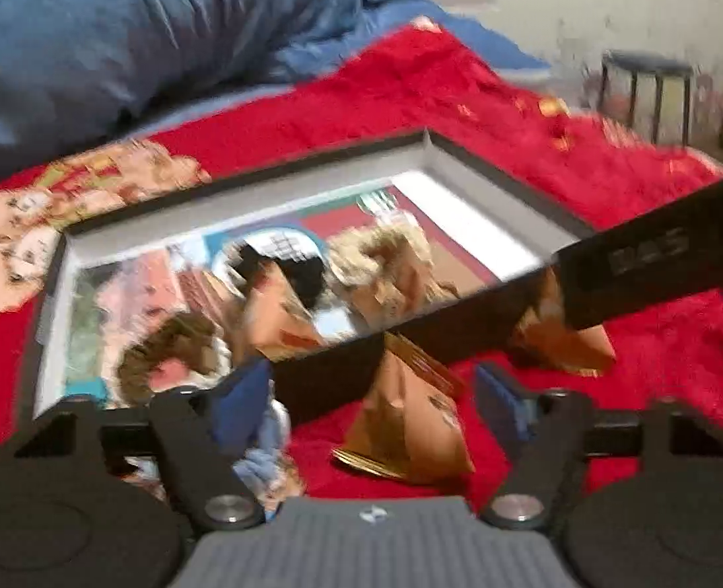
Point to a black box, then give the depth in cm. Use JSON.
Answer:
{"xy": [328, 388], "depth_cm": 21.6}

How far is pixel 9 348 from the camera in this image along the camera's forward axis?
27.0 cm

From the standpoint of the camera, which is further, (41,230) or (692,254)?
(41,230)

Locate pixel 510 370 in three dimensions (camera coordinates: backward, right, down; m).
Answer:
(-0.238, 0.074, 0.039)

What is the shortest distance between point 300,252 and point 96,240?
0.16 metres

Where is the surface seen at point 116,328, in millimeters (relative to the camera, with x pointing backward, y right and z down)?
(-279, -152, 24)

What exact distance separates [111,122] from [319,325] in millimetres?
574

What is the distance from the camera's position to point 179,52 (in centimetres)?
64.7

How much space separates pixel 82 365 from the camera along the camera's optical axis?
25.4cm

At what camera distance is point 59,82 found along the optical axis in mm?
517

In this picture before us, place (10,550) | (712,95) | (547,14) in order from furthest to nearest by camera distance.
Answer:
1. (712,95)
2. (547,14)
3. (10,550)

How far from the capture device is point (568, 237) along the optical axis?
27.8 centimetres

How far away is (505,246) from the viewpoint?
0.32m

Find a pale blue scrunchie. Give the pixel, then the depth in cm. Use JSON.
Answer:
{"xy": [265, 464], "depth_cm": 19.4}

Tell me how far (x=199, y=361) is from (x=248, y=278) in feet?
0.16

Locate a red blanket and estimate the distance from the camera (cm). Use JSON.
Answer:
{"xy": [678, 342], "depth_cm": 22.3}

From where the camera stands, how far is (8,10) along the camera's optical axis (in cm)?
44.1

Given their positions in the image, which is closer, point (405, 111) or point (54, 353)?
point (54, 353)

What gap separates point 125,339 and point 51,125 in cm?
46.6

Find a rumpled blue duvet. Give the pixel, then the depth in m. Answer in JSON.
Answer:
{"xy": [84, 38], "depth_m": 0.513}

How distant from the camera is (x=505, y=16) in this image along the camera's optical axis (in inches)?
48.68
